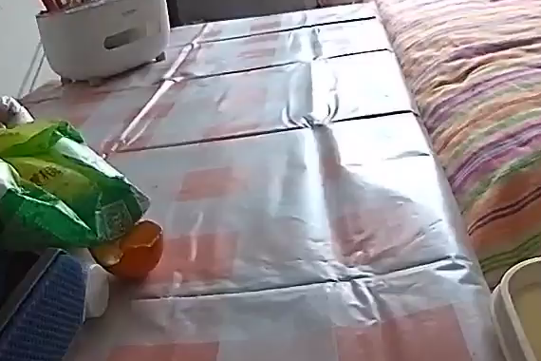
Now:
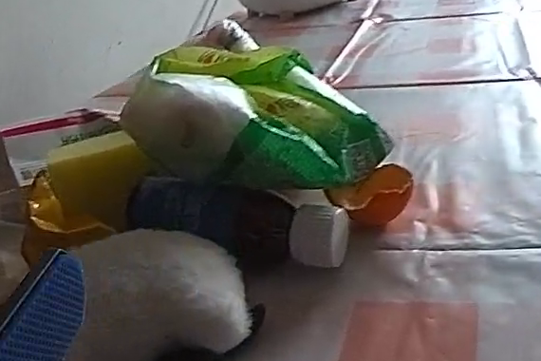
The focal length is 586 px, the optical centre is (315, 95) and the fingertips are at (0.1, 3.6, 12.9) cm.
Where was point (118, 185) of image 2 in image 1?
out of view
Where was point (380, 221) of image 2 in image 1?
[140, 273]
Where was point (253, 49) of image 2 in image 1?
[27, 123]
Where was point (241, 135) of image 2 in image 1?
[0, 205]
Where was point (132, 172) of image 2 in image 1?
out of view
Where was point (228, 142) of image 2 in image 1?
out of view
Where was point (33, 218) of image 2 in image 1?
out of view
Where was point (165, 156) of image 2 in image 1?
out of view
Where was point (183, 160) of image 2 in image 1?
out of view
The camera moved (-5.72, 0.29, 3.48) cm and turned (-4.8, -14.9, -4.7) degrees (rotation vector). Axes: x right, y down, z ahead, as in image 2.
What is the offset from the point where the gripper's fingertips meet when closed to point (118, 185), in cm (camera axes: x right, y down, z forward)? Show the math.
In image 1: out of view, so can't triangulate
Depth ~ 31.5 cm
Right of the camera ~ -11.1 cm
Down from the camera ~ 5.1 cm
Offset = (right, down, depth) - fingertips = (-11.1, 5.1, 31.5) - (0.1, 3.6, 12.9) = (-11.2, 1.5, 18.6) cm
Between the fingers? no
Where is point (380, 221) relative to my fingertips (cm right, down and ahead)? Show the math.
In image 1: (140, 273)
Lens distortion: too large to triangulate
Depth ~ 29.5 cm
Right of the camera ~ 3.3 cm
Down from the camera ~ 6.5 cm
Offset = (right, down, depth) - fingertips = (3.3, 6.5, 29.5) - (0.1, 3.6, 12.9) = (3.2, 2.9, 16.6) cm
Between the fingers? no
